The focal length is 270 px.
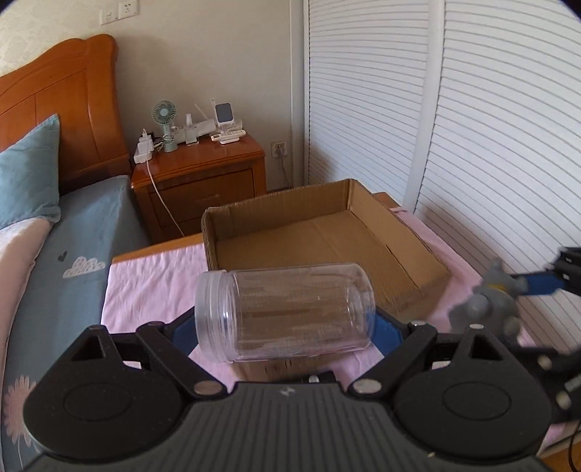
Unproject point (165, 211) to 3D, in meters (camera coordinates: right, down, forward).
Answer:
(-0.428, -0.112, 0.881)

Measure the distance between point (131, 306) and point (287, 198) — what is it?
0.289 metres

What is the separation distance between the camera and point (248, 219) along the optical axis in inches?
16.48

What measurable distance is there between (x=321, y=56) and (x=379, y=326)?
1166mm

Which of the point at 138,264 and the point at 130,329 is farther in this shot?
the point at 138,264

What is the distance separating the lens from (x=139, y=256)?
0.414 m

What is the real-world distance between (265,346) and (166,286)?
0.987ft

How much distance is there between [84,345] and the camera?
69 millimetres

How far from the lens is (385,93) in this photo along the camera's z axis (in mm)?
701

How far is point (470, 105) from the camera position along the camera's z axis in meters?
0.427

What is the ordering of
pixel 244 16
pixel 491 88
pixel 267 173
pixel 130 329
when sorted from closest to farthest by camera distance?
pixel 130 329 < pixel 491 88 < pixel 244 16 < pixel 267 173

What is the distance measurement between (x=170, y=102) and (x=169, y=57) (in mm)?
261

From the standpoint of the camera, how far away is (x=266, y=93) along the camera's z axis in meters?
1.148

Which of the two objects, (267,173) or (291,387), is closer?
(291,387)

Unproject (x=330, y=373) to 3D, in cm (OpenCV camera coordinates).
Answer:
(4.6, 13.6, 25.9)

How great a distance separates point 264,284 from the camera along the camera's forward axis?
125 millimetres

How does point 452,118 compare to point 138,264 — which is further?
point 452,118

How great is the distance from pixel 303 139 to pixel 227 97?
458 mm

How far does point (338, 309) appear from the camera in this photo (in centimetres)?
12.2

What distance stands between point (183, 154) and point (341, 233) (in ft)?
2.448

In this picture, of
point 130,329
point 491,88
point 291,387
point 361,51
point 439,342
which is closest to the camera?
point 291,387

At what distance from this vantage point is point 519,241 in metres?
0.407

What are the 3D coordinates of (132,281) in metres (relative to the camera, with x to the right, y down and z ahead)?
(-0.243, 0.059, 0.372)
